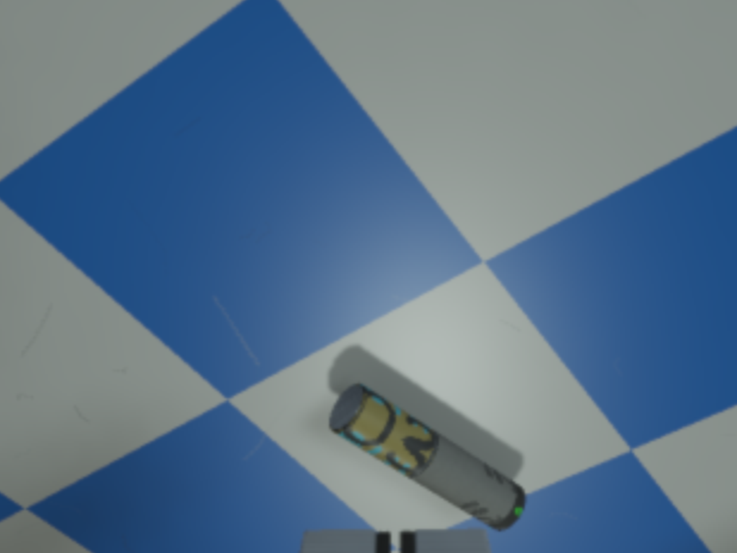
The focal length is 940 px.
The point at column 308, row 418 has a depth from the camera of 183 mm.
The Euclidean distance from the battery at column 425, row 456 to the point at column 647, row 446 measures 47 mm.
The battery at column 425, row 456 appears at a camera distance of 176 mm.
